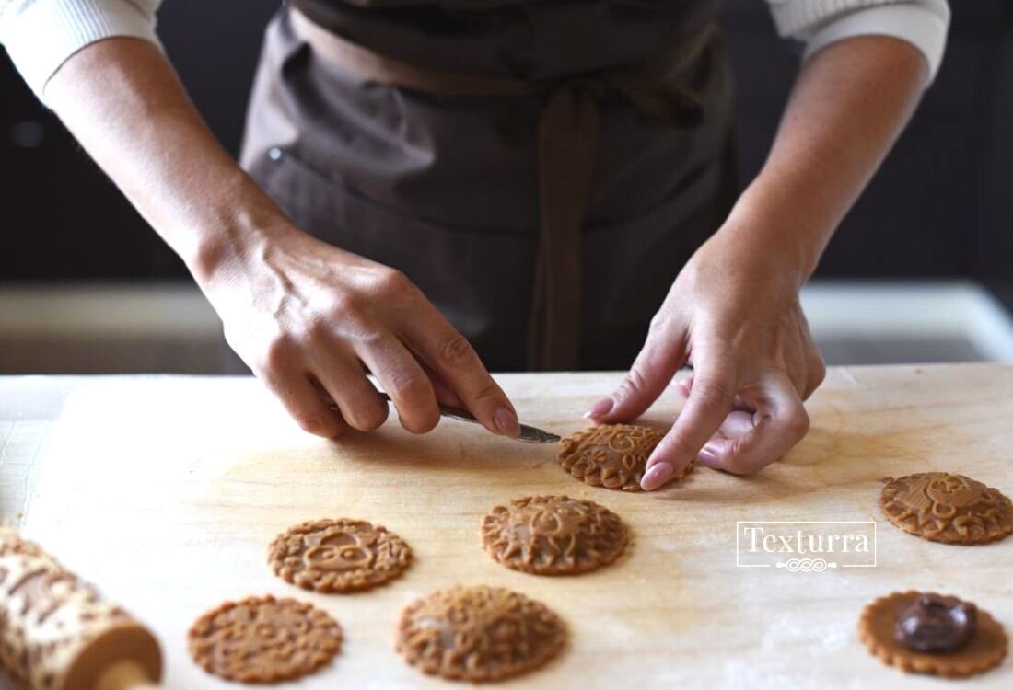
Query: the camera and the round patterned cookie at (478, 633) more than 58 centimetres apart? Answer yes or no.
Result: yes
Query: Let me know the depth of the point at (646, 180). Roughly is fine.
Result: about 119 centimetres
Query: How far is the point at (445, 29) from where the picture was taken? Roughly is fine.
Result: about 110 centimetres
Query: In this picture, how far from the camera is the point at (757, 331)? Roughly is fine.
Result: about 99 centimetres
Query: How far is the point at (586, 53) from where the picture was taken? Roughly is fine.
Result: about 111 centimetres
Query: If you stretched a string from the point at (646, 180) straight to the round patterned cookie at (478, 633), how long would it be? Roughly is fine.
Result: about 44 centimetres
